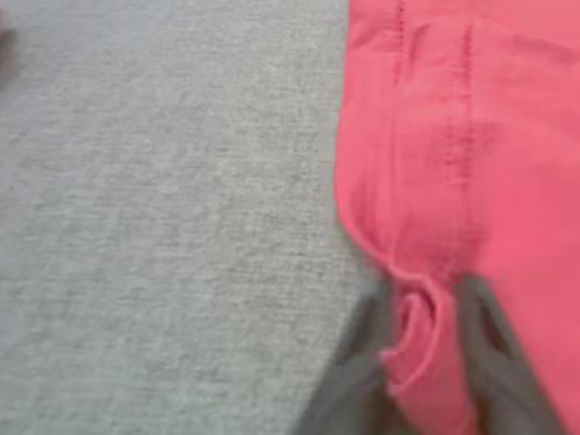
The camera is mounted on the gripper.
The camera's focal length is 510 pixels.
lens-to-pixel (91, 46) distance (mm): 186
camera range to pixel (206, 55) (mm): 171
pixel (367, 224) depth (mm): 106
